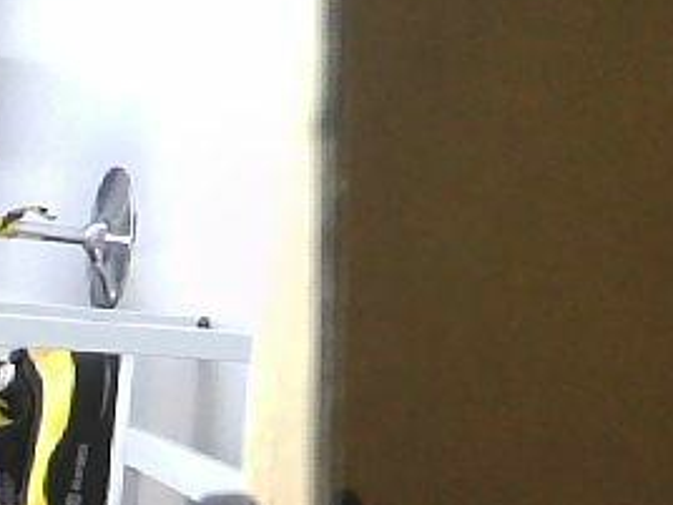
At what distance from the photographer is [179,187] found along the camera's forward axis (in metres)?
3.203

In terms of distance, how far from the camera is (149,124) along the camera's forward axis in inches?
136.05

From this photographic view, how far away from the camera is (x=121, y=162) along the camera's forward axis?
143.12 inches

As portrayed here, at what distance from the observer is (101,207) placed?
3.699m

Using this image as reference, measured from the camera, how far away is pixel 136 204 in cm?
346.9

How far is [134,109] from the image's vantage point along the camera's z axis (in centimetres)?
357.5

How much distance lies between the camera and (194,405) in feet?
10.082

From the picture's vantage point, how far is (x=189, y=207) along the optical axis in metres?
3.139

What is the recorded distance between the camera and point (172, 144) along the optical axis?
3283 mm
